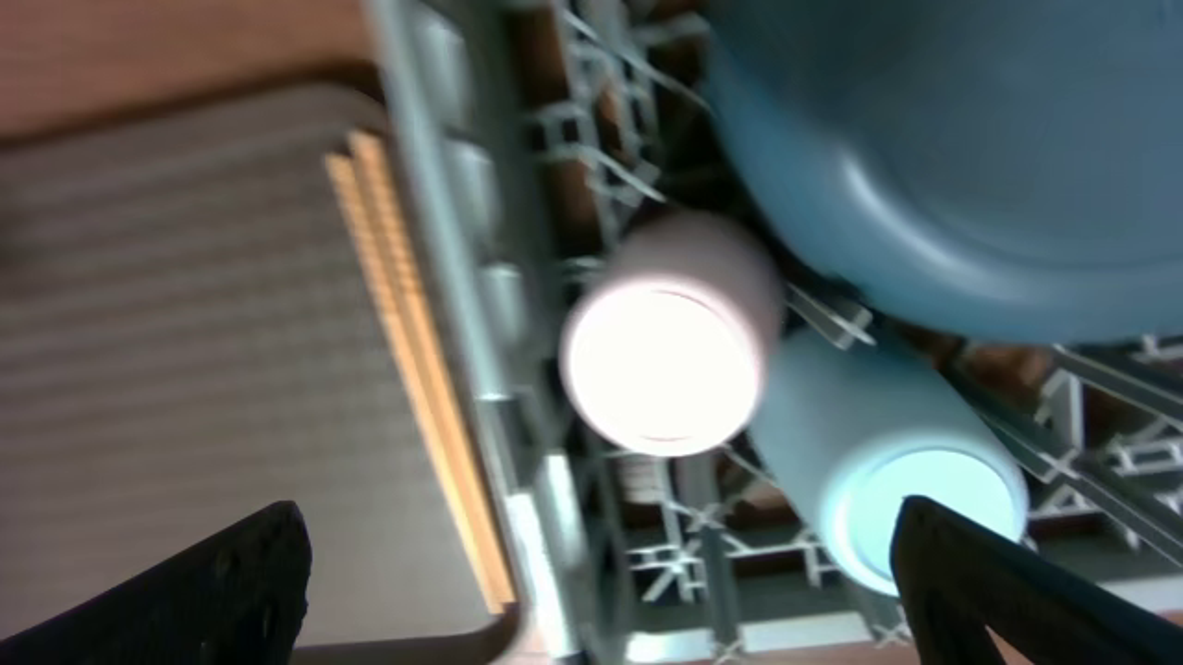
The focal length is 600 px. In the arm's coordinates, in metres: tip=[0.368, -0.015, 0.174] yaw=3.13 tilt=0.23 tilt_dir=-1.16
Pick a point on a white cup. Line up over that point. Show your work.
White cup: pixel (671, 331)
Spot straight below the gripper: (613, 395)
Gap right in the image ≈ 0.016 m
Gap up in the image ≈ 0.019 m
Image right, in the arm's axes = (cos(yaw), sin(yaw)) = (cos(3.13), sin(3.13)) = (-1.000, 0.012)
Image up, in the arm's axes = (-sin(yaw), cos(yaw)) = (-0.012, -1.000)
Move = gap right * image right + gap up * image up = 0.016 * (-1.000, 0.012) + 0.019 * (-0.012, -1.000) = (-0.016, -0.019) m
Goal = tip + move = (0.368, -0.015) + (-0.016, -0.019) = (0.352, -0.034) m
Distance to move = sqrt((-0.016)^2 + (-0.019)^2) = 0.025 m
Lined up to begin with (within 0.02 m)? 0.025 >= 0.02, so no
